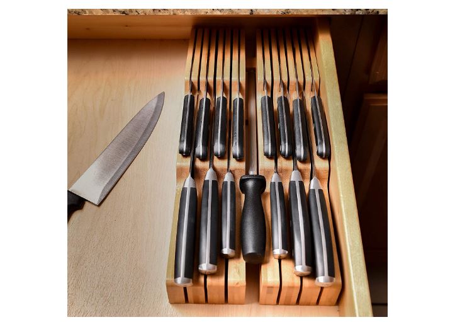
<question>how wide the in-drawer knife organizer is? (in cm) Digits only.</question>
<answer>22.8</answer>
<question>How long is the in-drawer knife organizer? (in cm) Digits only.</question>
<answer>41.0</answer>
